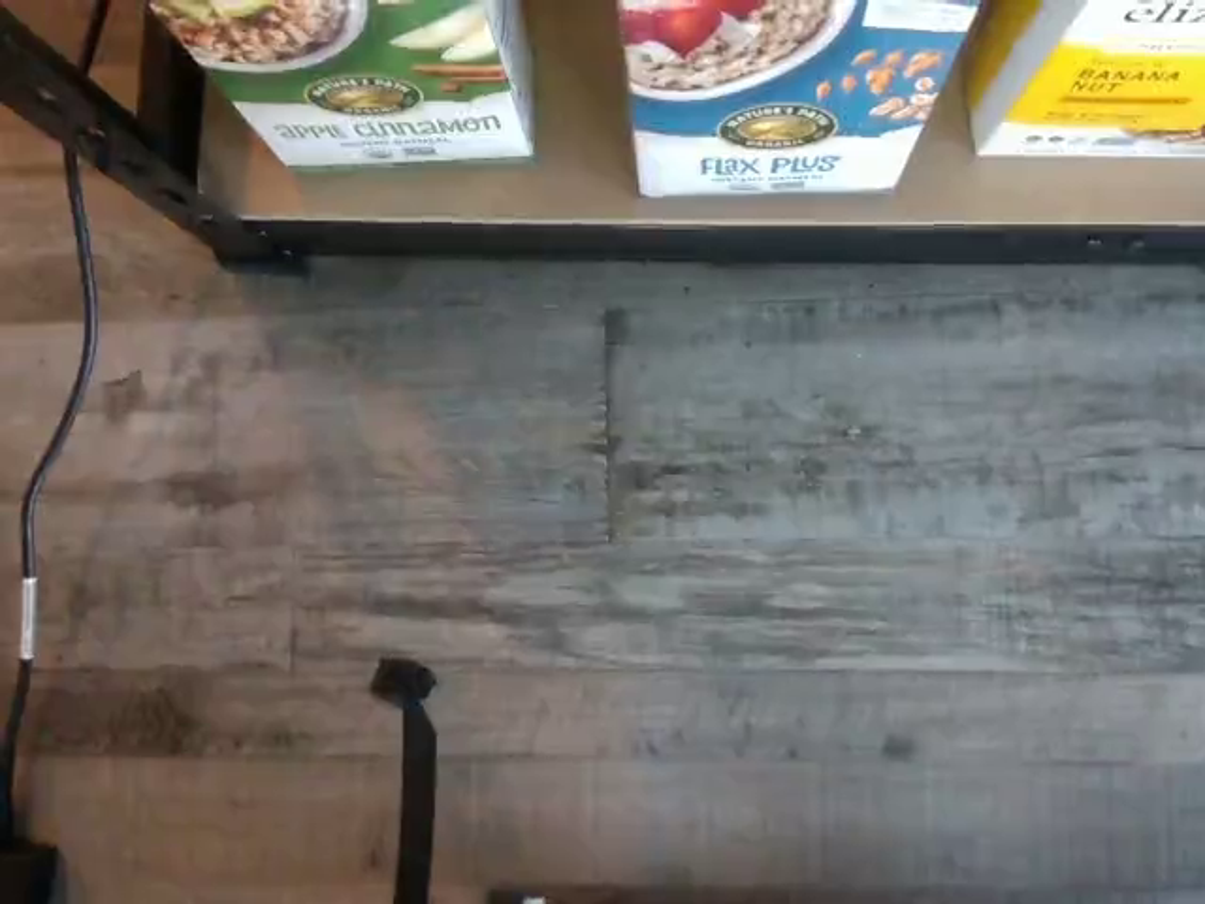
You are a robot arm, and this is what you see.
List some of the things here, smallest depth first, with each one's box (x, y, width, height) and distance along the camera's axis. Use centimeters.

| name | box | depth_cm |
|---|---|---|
| blue cereal box | [619, 0, 360, 196] | 45.4 |
| yellow cereal box | [968, 0, 237, 156] | 46.5 |
| green cereal box | [151, 0, 382, 168] | 47.6 |

